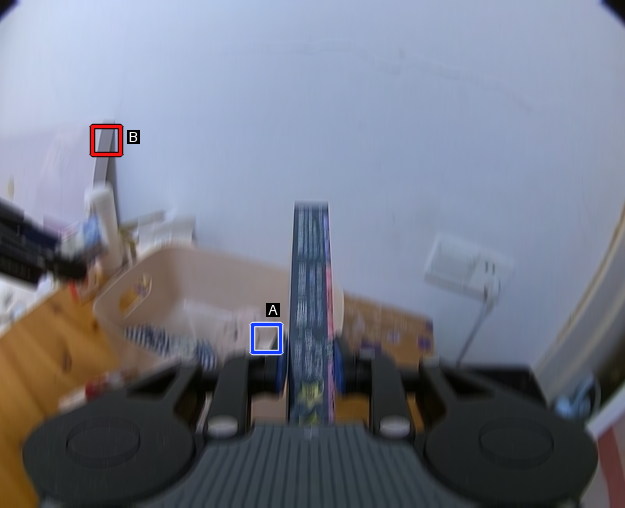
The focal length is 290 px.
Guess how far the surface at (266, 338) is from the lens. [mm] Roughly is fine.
389 mm from the camera.
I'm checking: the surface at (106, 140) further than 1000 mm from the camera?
no
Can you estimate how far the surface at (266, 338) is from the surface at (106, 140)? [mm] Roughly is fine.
I'd say 638 mm.
